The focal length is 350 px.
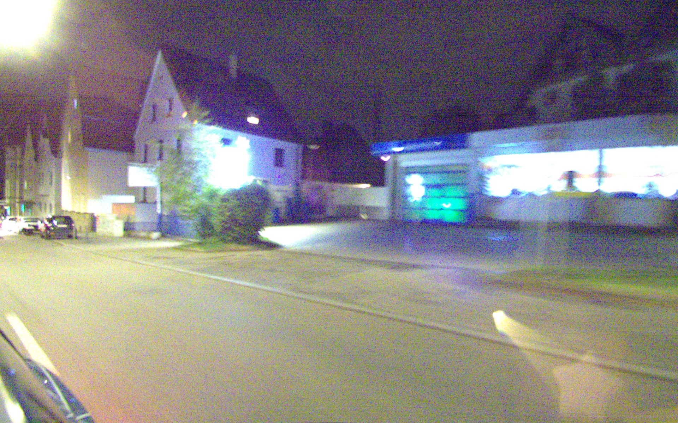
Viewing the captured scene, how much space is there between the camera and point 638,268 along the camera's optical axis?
6.94 m

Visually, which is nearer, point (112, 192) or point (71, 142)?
point (112, 192)

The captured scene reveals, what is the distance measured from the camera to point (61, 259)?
39.8ft

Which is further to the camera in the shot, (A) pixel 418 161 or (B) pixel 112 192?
(B) pixel 112 192

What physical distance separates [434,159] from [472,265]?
1128 centimetres

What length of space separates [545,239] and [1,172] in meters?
85.9

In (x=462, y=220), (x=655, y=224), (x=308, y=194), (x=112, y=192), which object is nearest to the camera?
(x=655, y=224)

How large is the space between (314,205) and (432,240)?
9.72m

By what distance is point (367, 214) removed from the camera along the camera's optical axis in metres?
21.9

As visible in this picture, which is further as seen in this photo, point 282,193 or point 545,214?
point 282,193

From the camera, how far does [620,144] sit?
45.0 ft

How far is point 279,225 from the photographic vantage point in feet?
60.6

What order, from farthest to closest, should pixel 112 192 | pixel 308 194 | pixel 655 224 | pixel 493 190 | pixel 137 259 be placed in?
pixel 112 192 > pixel 308 194 > pixel 493 190 > pixel 655 224 > pixel 137 259

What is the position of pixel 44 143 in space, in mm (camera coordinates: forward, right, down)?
(39026, -32030, -7135)

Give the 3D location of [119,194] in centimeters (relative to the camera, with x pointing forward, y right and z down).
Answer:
(3118, -1897, -140)

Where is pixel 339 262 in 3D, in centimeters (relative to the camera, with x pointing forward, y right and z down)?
(991, 17, 144)

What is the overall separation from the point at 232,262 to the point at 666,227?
49.9 feet

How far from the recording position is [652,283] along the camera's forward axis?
5.87m

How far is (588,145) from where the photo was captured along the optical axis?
1448cm

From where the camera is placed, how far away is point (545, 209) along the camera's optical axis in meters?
15.5

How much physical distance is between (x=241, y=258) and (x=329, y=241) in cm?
417

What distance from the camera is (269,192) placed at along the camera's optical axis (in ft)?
46.3

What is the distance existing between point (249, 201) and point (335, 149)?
40.9 meters
